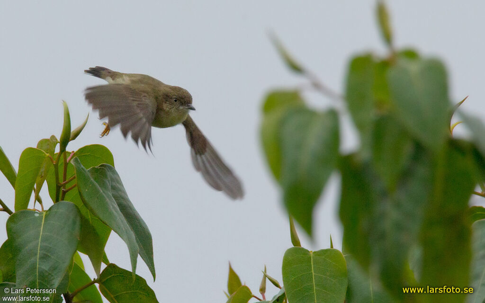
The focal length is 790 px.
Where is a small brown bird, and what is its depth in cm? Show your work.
Location: (161, 113)
Edge pixels: (87, 69), (243, 191)
Size in pixels = sqrt((243 - 87)**2 + (191 - 69)**2) = 198 px
Real size ~ 10.5 cm
Depth = focal length * real size / size in pixels = 790 * 10.5 / 198 = 41.9 cm
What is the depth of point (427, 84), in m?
0.200
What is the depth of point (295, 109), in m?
0.205
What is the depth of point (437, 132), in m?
0.198
